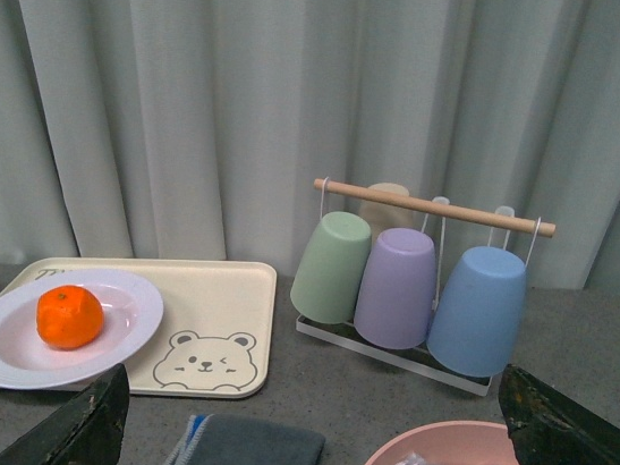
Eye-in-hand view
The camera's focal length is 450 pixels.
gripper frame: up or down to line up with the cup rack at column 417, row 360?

down

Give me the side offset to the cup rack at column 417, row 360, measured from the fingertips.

right: 6.3 inches

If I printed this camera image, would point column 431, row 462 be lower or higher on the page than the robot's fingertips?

lower

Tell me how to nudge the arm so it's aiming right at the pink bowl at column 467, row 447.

right: 5.4 inches, down: 8.0 inches

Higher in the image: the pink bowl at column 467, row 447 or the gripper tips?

the gripper tips

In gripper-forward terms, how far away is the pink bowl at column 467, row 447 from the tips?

5.7 inches

